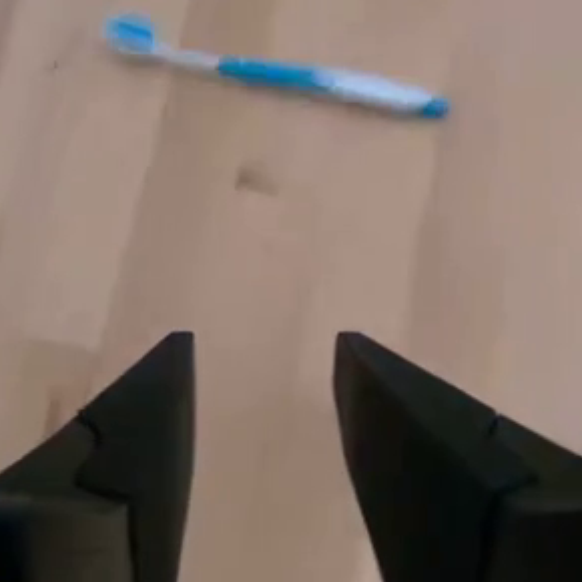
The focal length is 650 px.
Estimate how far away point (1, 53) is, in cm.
35.7
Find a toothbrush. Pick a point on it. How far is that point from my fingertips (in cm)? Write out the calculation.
Where the fingertips would meet: pixel (275, 360), depth: about 10.9 cm
Toothbrush: pixel (346, 85), depth: about 34.1 cm
Ahead = object depth - fingertip depth = 34.1 - 10.9 = 23.2 cm
Right of the fingertips: about 6.0 cm
Down from the fingertips: about -10.5 cm
Distance = sqrt(ahead^2 + right^2 + down^2) = sqrt(23.2^2 + 6.0^2 + (-10.5)^2) = 26.2 cm
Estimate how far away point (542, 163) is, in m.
0.331
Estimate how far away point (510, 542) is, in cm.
5.7
